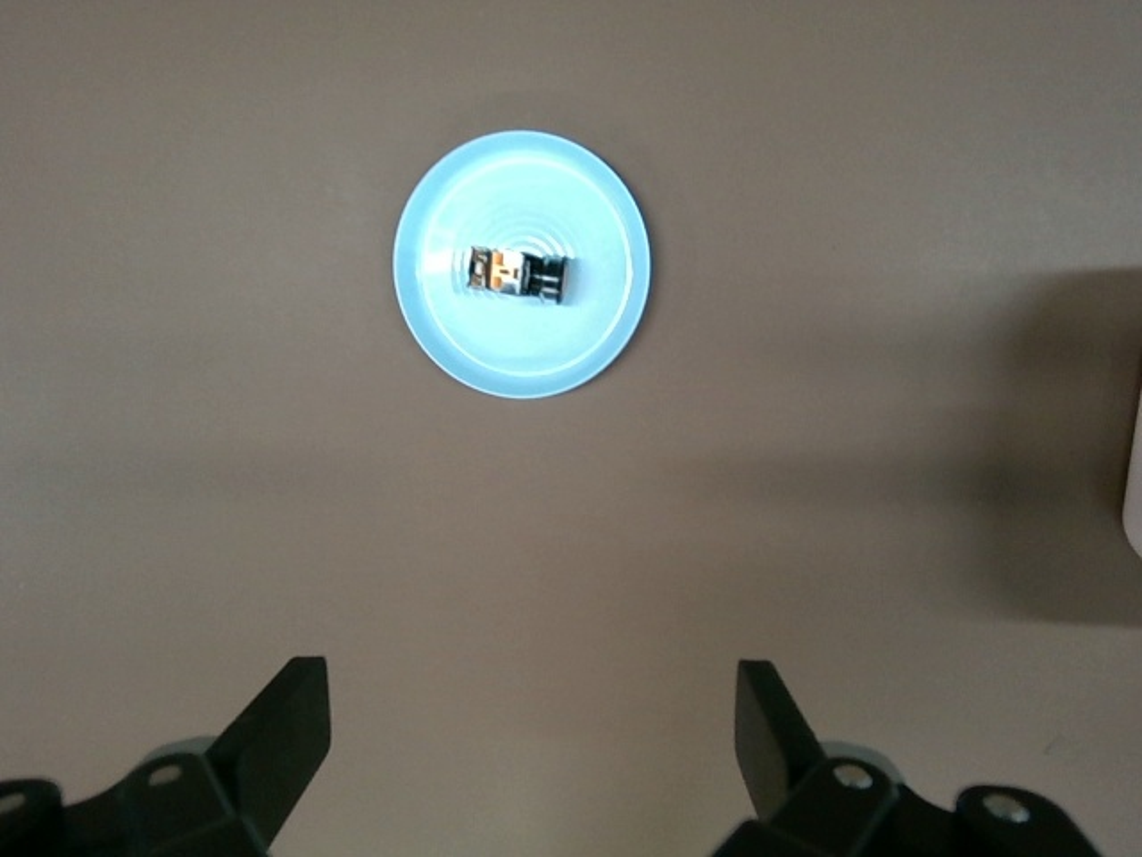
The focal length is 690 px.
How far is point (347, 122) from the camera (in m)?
0.500
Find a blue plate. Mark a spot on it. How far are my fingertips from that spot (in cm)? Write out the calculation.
Where the fingertips would meet: at (533, 697), depth ≈ 16.4 cm
Blue plate: at (529, 191), depth ≈ 48.9 cm
Ahead = object depth − fingertip depth = 48.9 − 16.4 = 32.5 cm
Right of the fingertips ≈ -2.3 cm
Down from the fingertips ≈ -23.5 cm
Total distance = √(ahead² + right² + down²) = √(32.5² + (-2.3)² + (-23.5)²) = 40.2 cm
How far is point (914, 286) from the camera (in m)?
0.478
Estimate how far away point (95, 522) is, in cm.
59.4
